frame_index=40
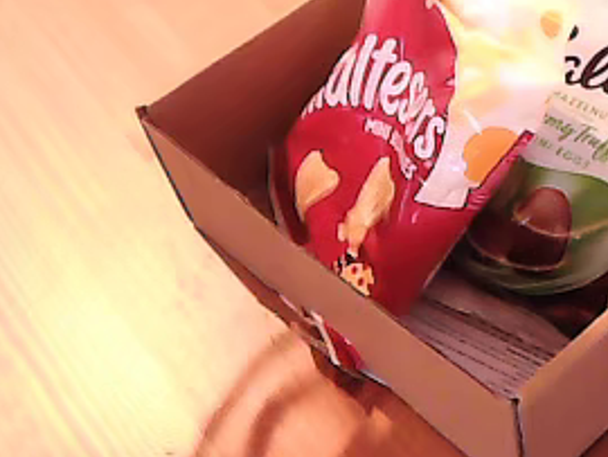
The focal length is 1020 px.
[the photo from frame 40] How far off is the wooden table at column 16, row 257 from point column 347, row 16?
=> 17 cm.
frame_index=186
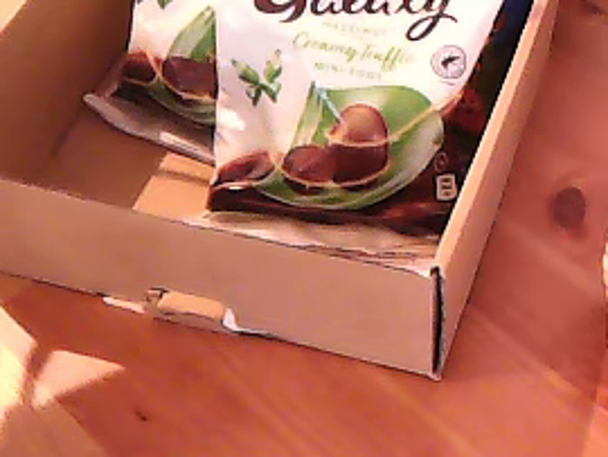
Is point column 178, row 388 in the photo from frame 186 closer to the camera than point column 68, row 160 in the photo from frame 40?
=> Yes.
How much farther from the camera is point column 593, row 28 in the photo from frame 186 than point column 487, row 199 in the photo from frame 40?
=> 15 cm.
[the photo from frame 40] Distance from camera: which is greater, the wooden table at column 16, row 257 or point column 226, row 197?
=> The wooden table at column 16, row 257.
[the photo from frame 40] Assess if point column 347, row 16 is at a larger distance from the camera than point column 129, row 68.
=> No.
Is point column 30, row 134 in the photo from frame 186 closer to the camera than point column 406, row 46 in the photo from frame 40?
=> No.
